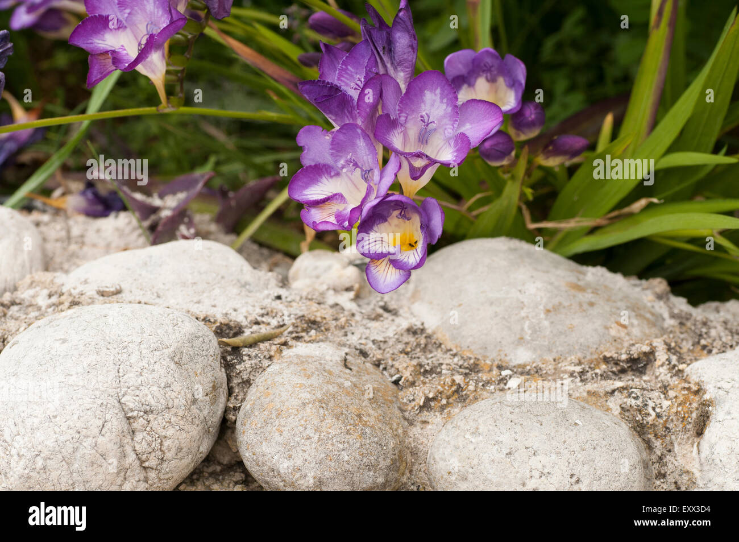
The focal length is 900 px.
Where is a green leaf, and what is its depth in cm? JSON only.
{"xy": [502, 206], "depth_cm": 46.3}
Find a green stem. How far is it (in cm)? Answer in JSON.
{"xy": [261, 219], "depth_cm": 50.7}
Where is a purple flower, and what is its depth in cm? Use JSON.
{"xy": [432, 128], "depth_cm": 35.9}
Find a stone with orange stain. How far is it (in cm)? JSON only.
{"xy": [527, 302], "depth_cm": 43.7}
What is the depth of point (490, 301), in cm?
44.1
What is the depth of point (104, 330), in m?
0.384
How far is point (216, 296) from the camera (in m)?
0.451
